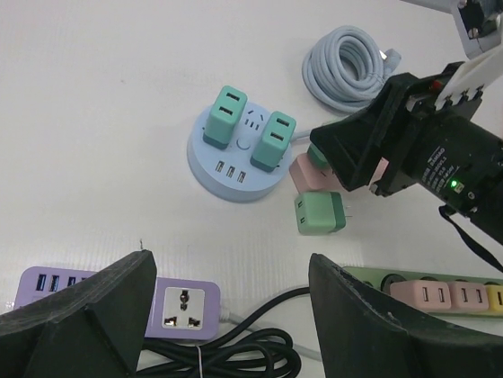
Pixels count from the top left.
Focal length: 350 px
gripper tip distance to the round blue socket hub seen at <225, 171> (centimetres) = 21
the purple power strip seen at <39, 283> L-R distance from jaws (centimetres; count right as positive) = -15
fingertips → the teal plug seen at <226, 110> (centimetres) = 20
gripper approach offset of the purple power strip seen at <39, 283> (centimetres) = 5
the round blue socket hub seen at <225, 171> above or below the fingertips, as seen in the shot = above
